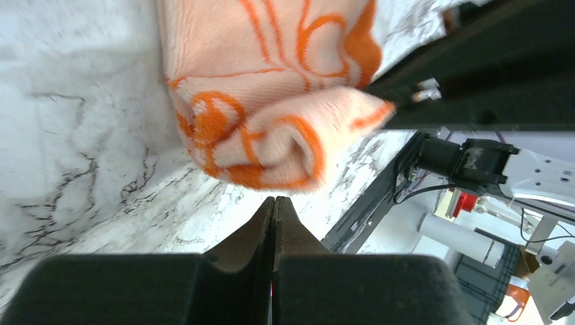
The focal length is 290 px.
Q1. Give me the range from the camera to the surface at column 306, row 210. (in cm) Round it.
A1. About 30 centimeters.

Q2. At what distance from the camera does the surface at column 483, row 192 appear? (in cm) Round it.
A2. About 46 centimeters.

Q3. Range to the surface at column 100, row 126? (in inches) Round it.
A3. About 5 inches.

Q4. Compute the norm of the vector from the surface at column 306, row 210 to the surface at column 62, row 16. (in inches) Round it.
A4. About 9 inches.

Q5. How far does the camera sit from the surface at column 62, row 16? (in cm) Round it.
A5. About 10 centimeters.

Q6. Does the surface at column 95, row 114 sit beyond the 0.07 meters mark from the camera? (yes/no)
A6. Yes.

